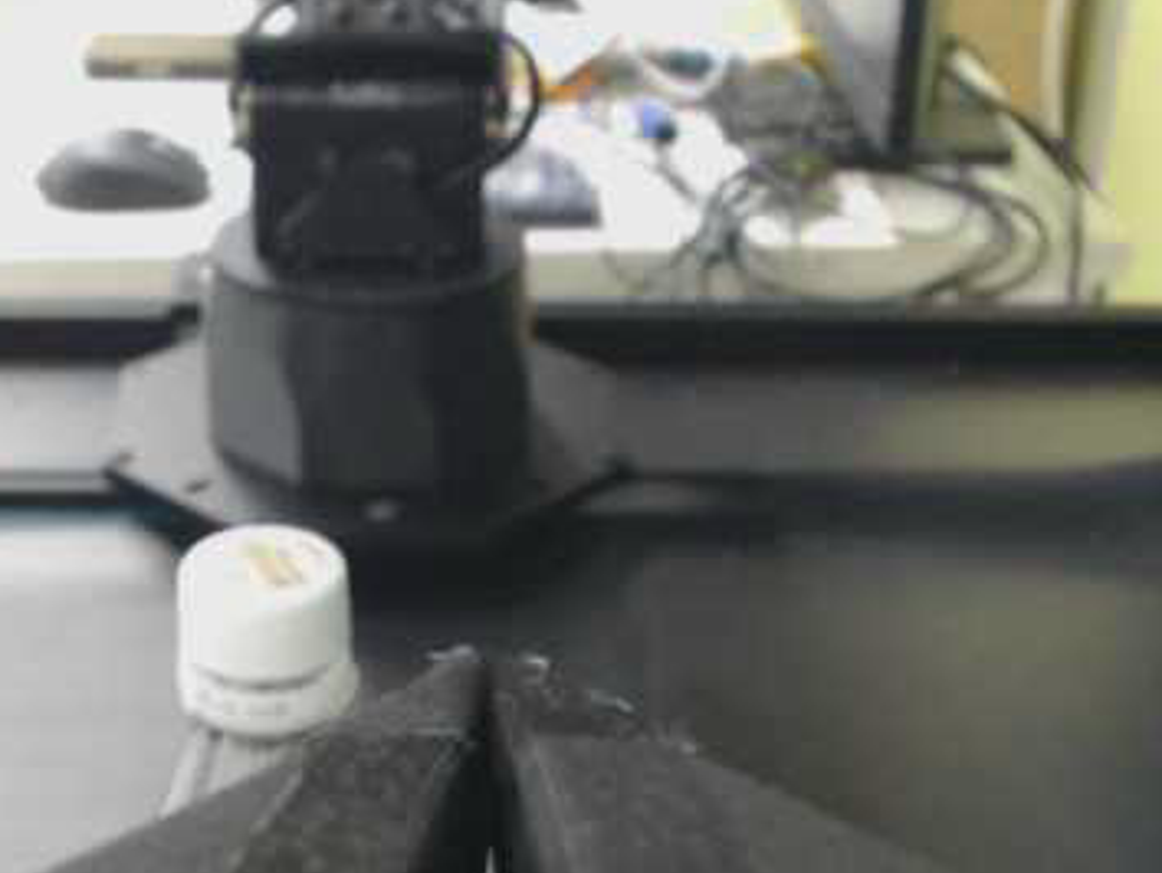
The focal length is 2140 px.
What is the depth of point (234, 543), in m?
0.399
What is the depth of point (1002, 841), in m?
0.642
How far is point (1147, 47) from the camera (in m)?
2.398
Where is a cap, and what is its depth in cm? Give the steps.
Pixel: (264, 615)
Edges: (267, 523), (267, 743)
Apparent span = 743 - 523 = 220 px
Physical span ≈ 4.2 cm
Distance = focal length × physical span / apparent span = 2140 × 4.2 / 220 = 40.9 cm
